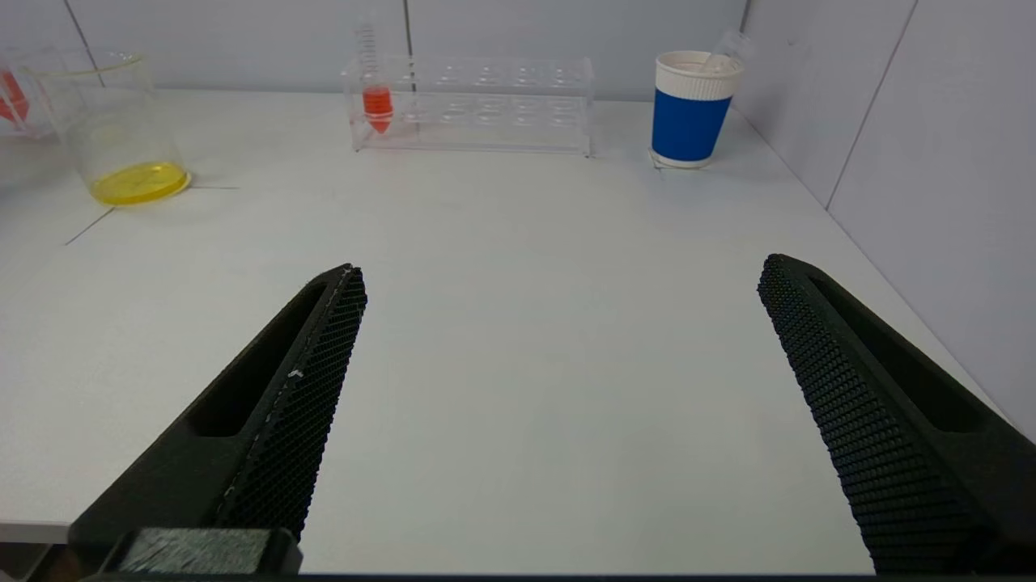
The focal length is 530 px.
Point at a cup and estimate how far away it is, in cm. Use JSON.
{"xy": [692, 90], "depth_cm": 45.3}
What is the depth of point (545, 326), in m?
0.324
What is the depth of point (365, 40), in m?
0.632
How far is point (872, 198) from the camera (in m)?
0.390
